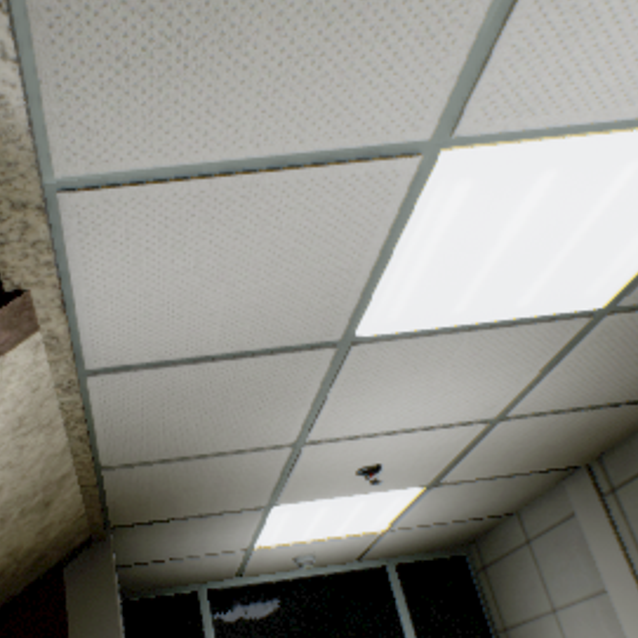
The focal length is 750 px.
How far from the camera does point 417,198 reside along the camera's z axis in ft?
7.41

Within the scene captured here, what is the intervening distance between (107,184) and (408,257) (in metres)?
1.03

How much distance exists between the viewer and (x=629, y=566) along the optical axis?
4817 millimetres

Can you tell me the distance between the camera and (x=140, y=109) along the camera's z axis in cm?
166

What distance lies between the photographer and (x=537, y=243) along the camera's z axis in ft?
8.58

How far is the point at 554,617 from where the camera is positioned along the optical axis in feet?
18.5

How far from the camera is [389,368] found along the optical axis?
319 centimetres

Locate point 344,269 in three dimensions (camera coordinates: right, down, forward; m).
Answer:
(0.06, -0.15, 2.46)

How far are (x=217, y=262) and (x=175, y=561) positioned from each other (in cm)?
367

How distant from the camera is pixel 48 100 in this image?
156 cm

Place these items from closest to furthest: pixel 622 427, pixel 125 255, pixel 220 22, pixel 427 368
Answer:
pixel 220 22
pixel 125 255
pixel 427 368
pixel 622 427

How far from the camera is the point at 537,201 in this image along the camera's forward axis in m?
2.41

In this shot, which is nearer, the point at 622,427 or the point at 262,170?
the point at 262,170

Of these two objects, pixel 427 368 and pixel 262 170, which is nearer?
pixel 262 170

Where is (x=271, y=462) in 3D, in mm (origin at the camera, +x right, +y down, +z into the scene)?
(-261, 741, 3866)

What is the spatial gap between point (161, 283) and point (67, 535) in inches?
81.8

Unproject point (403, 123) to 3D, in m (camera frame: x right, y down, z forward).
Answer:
(0.18, -0.47, 1.95)

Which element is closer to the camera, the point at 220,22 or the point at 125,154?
the point at 220,22

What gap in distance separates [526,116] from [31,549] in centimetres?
284

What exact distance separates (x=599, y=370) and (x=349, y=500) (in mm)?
1713

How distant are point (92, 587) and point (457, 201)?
3032mm

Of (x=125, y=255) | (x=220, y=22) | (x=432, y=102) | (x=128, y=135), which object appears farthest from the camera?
(x=125, y=255)

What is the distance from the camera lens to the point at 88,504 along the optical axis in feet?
11.7
